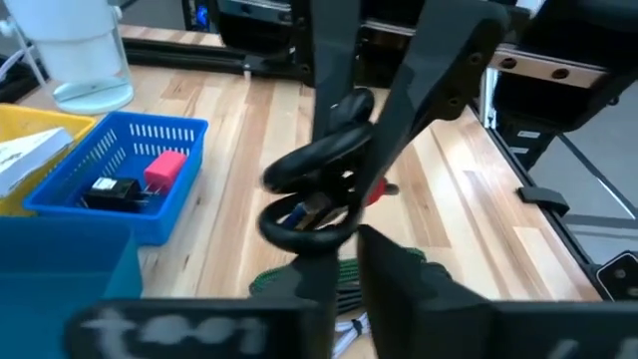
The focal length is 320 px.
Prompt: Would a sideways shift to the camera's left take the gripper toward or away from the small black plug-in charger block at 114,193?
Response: toward

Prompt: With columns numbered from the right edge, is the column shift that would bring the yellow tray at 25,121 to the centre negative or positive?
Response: negative

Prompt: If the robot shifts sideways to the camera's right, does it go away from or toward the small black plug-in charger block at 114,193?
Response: away from

